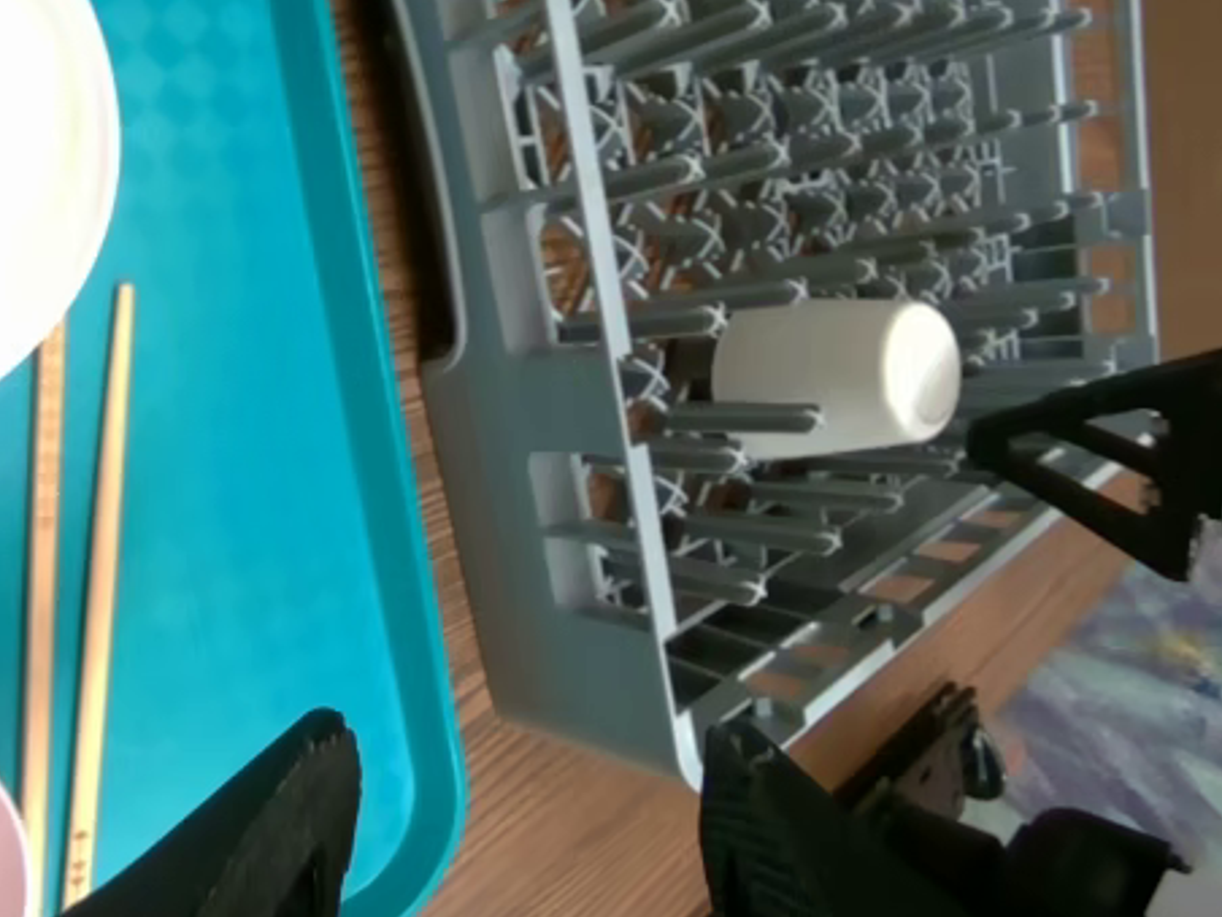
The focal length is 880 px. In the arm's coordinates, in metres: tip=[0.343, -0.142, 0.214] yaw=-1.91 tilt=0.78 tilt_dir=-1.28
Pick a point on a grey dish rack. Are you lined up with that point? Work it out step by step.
Grey dish rack: at (761, 152)
Going straight down, the gripper lands at: (83, 533)
Error right in the picture ≈ 0.219 m
Error up in the picture ≈ 0.139 m
Picture right, in the arm's axes = (cos(yaw), sin(yaw)) = (cos(-1.91), sin(-1.91)) = (-0.333, -0.943)
Picture up, in the arm's axes = (-sin(yaw), cos(yaw)) = (0.943, -0.333)
Move = error right × picture right + error up × picture up = 0.219 × (-0.333, -0.943) + 0.139 × (0.943, -0.333) = (0.058, -0.253) m
Target = tip + move = (0.343, -0.142) + (0.058, -0.253) = (0.401, -0.395) m
Distance to move = √(0.058² + (-0.253)²) = 0.260 m
Lined up (within 0.02 m)? 0.260 ≥ 0.02, so no
